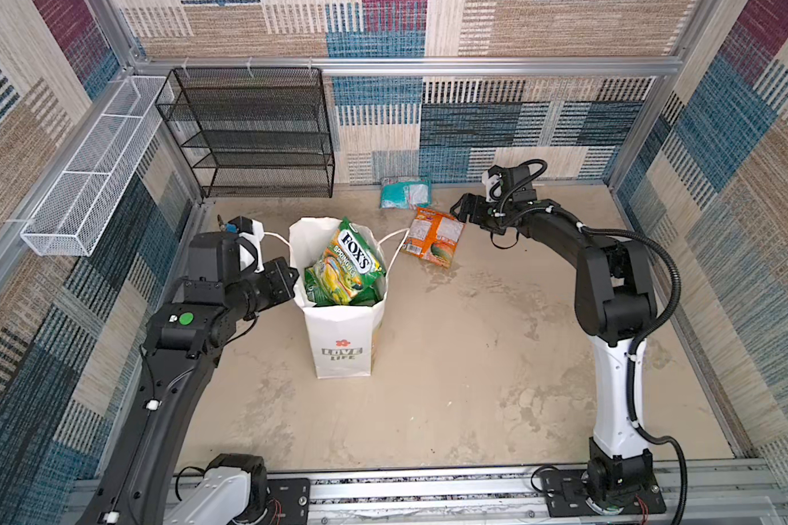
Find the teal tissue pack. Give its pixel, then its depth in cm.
(393, 194), 118.8 cm
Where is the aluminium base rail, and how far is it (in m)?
(423, 503), 0.756 m
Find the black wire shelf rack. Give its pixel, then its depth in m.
(244, 132), 1.125 m
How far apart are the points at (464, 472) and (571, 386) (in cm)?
27.7
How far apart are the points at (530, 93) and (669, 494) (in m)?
0.868
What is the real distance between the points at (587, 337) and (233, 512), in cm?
56.0
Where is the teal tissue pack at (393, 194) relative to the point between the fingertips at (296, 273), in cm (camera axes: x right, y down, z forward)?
17.2, -17.0, 43.6
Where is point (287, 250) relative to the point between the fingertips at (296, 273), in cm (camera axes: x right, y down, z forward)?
-1.8, -3.8, 1.3
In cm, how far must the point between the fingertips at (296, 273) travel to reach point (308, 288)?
11.1
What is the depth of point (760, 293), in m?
0.787
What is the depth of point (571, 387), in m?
0.878
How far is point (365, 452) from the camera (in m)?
0.800
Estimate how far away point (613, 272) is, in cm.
65.8
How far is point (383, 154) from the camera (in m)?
1.201
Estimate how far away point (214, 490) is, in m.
0.576
